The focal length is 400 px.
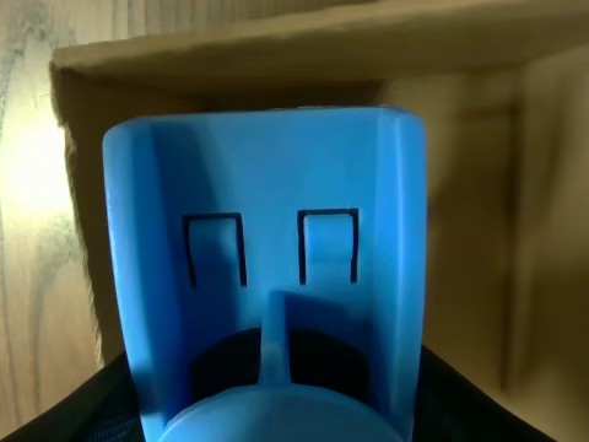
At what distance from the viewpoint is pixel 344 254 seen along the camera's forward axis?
0.272ft

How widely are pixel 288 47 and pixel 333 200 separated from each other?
0.119ft

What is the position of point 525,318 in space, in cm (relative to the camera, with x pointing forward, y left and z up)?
(18.4, -10.5, -4.5)

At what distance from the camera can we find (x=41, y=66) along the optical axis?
0.19 m

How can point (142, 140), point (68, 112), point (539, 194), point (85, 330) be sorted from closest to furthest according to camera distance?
point (142, 140) → point (68, 112) → point (539, 194) → point (85, 330)

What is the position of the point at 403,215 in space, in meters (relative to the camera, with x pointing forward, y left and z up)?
(0.070, -0.019, 0.001)

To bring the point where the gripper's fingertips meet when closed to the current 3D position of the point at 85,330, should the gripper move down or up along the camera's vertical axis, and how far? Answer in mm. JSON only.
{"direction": "down", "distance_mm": 28}

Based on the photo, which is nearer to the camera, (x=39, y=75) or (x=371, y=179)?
(x=371, y=179)

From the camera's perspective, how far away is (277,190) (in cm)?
8.0

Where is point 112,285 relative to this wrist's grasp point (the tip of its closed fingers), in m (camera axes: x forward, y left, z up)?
(0.010, 0.045, 0.017)

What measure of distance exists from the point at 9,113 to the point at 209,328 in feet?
0.60

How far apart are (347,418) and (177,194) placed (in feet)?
0.17

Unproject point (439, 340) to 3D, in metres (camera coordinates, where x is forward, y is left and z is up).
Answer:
(0.197, -0.071, -0.059)

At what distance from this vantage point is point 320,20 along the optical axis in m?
0.08

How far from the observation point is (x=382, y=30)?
0.08m

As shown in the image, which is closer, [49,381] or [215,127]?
[215,127]

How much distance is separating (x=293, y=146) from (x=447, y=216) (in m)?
0.12

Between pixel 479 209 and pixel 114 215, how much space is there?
0.522 feet

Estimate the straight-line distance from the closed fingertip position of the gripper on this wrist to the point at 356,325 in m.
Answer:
0.02

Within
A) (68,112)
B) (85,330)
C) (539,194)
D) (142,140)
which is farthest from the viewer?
(85,330)

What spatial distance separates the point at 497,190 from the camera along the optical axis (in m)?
0.18

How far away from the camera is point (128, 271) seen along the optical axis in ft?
0.23

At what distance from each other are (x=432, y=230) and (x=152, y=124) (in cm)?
14.4

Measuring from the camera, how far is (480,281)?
18.8 cm

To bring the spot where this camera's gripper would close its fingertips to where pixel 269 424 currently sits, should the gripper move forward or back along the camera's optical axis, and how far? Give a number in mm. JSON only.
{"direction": "back", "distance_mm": 30}

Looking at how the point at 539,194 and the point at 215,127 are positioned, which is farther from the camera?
the point at 539,194

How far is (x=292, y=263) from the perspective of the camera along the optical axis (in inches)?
3.30
